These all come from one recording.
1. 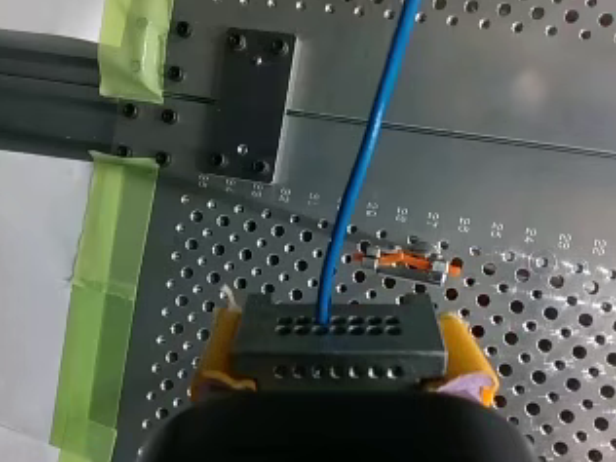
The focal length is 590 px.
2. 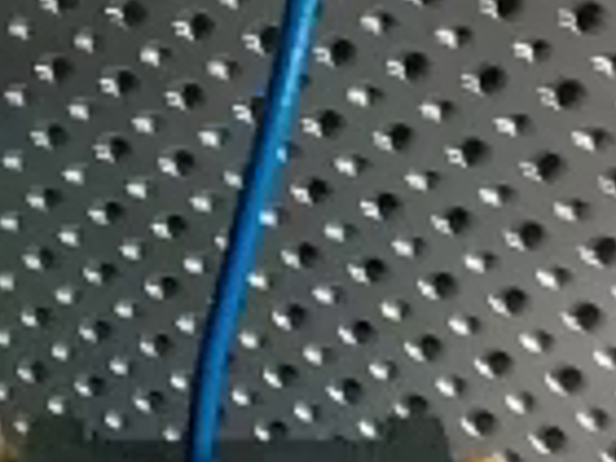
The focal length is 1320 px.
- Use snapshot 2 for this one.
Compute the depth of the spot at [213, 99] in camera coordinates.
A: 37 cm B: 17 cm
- A
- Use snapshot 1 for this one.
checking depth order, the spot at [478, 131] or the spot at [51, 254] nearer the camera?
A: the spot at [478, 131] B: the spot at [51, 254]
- A
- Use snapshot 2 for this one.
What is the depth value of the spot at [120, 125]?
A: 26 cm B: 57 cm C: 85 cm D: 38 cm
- D
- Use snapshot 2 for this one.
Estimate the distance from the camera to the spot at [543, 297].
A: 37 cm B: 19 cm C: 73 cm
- A
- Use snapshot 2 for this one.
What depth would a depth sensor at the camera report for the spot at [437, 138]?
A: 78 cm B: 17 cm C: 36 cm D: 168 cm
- C
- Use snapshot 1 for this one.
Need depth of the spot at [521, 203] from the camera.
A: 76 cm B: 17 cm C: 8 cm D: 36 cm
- D
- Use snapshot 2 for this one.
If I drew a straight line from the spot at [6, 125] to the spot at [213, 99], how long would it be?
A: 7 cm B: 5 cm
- A
